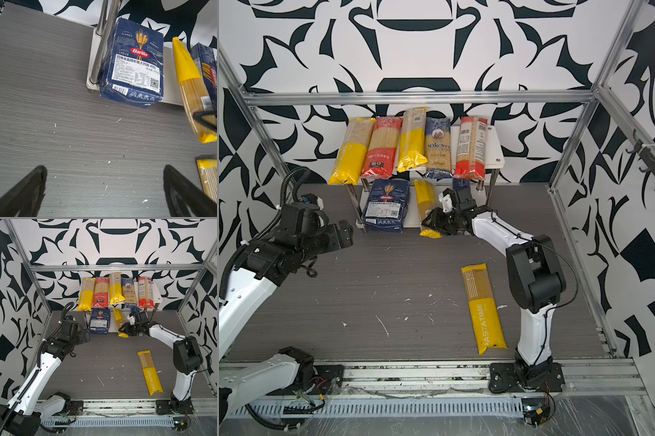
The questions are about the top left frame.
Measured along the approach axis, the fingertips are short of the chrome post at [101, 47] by 17 cm.
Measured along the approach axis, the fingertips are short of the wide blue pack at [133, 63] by 24 cm.
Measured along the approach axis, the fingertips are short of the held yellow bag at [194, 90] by 22 cm.
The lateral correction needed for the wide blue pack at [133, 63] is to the right.
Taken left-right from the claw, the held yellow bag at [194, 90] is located 23 cm right.
